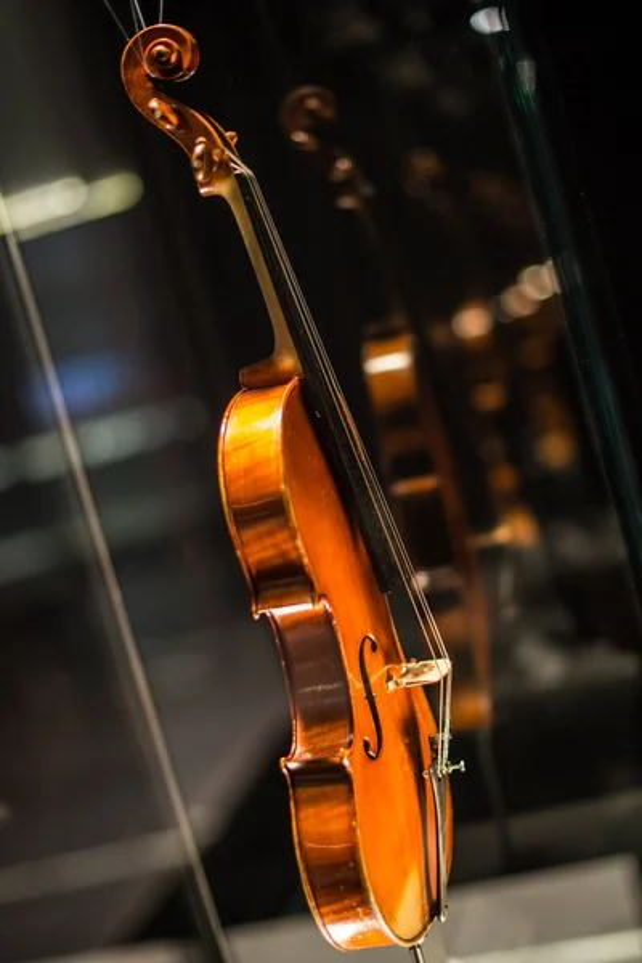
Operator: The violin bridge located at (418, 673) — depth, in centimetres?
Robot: That's 94.8 cm.
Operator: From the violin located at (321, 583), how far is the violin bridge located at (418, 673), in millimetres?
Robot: I'd say 93 mm.
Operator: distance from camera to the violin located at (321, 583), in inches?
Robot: 35.4 in.
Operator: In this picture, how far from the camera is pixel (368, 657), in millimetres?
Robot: The camera is 926 mm from pixel (368, 657).
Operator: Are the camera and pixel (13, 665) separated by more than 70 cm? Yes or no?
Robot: yes
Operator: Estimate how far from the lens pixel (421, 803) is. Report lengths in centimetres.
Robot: It's roughly 94.8 cm from the lens.
